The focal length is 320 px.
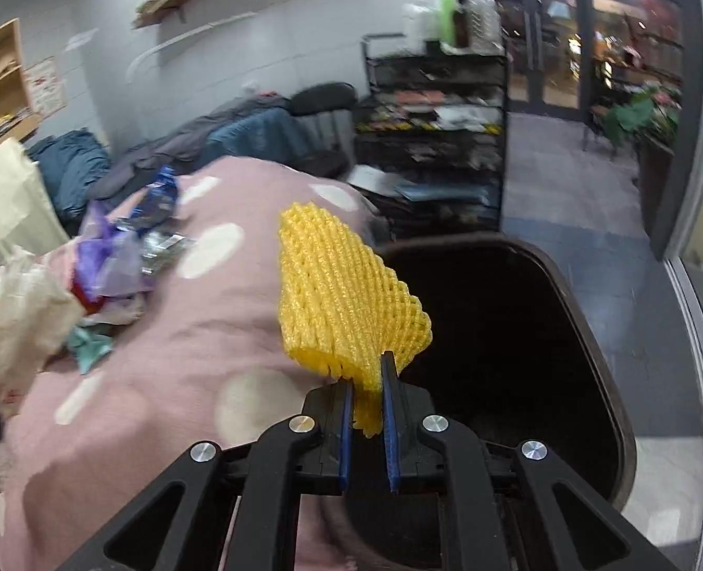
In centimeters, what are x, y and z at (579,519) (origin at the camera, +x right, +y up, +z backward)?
(5.0, -5.3, -4.3)

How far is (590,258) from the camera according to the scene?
111.6 centimetres

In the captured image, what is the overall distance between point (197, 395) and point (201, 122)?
1.110m

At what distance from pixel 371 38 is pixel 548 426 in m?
0.862

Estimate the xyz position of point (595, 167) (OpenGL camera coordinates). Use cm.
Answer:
(200.6, 98.3, -194.5)

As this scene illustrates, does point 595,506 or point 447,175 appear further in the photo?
point 447,175

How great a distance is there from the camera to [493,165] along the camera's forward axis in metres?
0.567

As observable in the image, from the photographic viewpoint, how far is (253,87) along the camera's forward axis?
4.289ft

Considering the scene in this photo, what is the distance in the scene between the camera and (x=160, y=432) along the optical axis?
14.4 cm

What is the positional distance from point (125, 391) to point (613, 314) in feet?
4.295

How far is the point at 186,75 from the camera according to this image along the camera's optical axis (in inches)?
54.31

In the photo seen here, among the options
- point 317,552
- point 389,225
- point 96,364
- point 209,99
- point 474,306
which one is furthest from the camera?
point 209,99

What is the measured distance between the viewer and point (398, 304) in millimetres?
133

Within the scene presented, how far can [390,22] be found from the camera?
35.15 inches

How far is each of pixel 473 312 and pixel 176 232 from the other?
0.345 meters

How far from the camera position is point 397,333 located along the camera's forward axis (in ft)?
0.412

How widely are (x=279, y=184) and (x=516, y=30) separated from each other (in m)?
4.123

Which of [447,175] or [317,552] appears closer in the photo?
[317,552]

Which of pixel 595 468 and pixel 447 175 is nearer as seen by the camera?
pixel 595 468

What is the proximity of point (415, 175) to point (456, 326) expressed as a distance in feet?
1.781

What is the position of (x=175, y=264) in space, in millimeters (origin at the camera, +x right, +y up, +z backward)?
(-178, 21, -288)

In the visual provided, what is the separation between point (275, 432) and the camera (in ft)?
0.241

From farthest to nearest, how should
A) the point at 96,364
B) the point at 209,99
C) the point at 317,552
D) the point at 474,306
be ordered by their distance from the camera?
1. the point at 209,99
2. the point at 474,306
3. the point at 96,364
4. the point at 317,552
